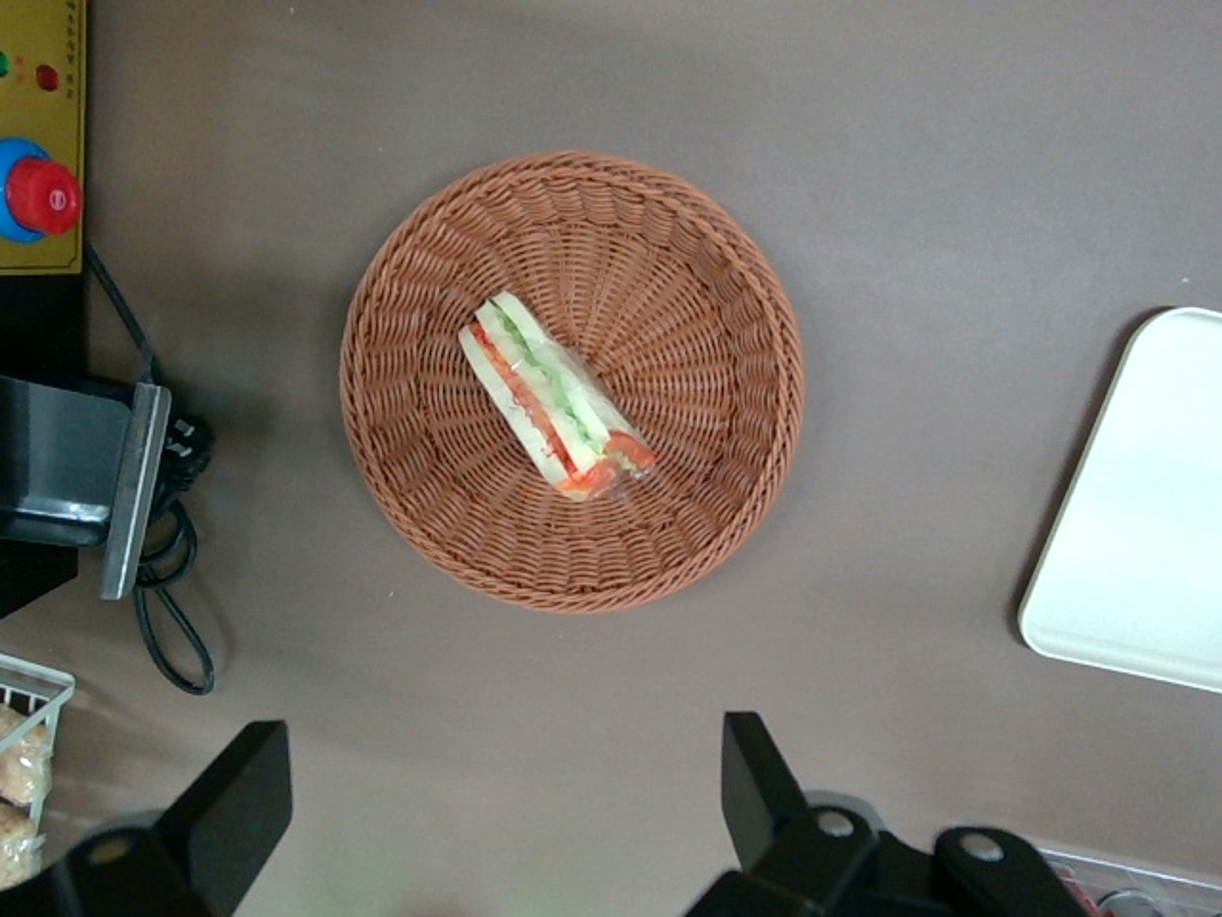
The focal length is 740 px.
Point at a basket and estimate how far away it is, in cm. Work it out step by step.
Location: (707, 308)
Edges: (407, 218), (735, 547)
Size in pixels = sqrt((735 - 407)^2 + (547 - 218)^2) = 465 px
True size: about 29.2 cm
Depth = focal length * true size / size in pixels = 740 * 29.2 / 465 = 46.5 cm
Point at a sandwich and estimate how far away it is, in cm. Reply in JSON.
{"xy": [550, 405], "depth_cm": 42.2}
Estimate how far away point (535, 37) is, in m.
0.46
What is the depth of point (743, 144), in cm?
47.4
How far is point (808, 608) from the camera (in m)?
0.56
